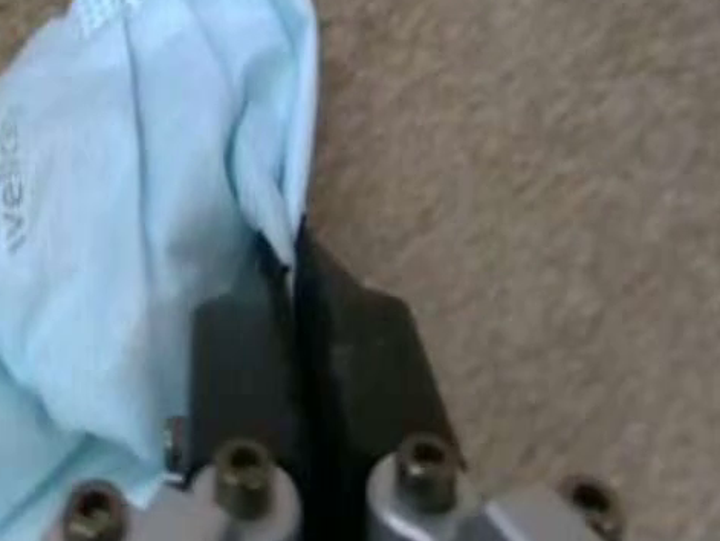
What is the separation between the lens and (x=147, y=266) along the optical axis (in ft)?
0.41

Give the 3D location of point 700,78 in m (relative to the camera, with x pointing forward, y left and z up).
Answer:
(0.150, -0.061, 0.026)

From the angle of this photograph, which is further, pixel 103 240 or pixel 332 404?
pixel 103 240

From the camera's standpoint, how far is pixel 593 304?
142mm

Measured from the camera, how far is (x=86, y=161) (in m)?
0.13

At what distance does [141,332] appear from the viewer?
0.400 feet

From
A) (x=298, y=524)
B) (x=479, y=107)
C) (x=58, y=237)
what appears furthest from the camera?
(x=479, y=107)

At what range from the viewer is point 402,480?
0.09 metres

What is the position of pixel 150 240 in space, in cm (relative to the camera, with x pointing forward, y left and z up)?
(12.5, 3.6, 0.4)

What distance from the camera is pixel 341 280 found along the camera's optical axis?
0.12 metres

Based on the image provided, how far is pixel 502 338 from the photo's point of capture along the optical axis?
5.51 inches

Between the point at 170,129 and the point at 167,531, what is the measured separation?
0.07 metres

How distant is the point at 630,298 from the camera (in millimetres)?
142

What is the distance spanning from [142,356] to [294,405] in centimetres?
3.3

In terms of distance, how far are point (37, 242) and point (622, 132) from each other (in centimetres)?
10.7

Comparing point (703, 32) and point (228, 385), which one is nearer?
point (228, 385)

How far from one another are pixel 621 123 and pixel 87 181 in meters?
0.10
